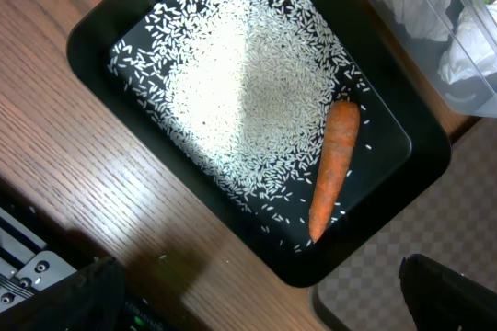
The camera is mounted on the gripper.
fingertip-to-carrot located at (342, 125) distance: 7.1 inches
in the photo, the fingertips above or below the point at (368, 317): above
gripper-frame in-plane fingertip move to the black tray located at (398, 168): 5.3 inches to the right, 2.3 inches down
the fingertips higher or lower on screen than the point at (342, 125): lower
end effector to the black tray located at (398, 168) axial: 7.5 inches
